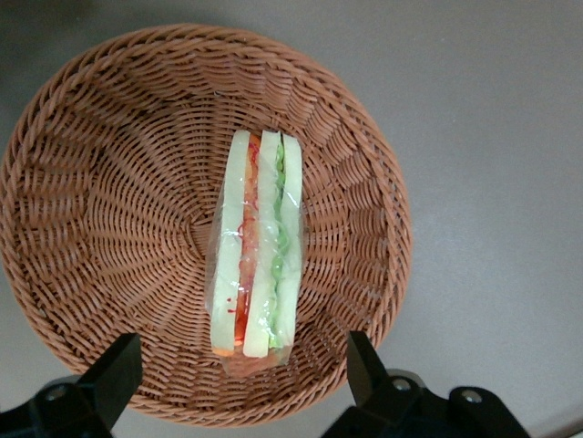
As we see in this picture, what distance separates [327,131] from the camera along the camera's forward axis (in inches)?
9.65

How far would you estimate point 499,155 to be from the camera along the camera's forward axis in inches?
11.04

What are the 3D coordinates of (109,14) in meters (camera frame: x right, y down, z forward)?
(-0.139, -0.158, 0.265)

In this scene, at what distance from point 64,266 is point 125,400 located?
0.651 feet

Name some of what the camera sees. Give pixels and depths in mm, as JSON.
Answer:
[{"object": "round reddish-brown wicker basket", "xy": [100, 182], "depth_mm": 280}, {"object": "sandwich", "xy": [256, 245], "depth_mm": 201}]

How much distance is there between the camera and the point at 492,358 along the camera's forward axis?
1.055 feet

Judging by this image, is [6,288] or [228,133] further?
[6,288]

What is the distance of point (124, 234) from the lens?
0.290m

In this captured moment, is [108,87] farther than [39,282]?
No

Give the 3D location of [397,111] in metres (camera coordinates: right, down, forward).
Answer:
(0.081, -0.087, 0.275)

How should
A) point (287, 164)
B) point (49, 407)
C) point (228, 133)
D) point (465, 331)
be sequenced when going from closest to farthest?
point (49, 407) → point (287, 164) → point (228, 133) → point (465, 331)

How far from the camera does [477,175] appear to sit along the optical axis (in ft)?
0.933

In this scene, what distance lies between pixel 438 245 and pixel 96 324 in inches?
11.65

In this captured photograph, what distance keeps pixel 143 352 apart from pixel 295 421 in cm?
15.9

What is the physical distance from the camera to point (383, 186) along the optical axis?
0.748ft

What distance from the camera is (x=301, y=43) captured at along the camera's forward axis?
266mm

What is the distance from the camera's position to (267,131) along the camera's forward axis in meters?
0.248

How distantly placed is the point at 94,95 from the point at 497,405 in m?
0.275
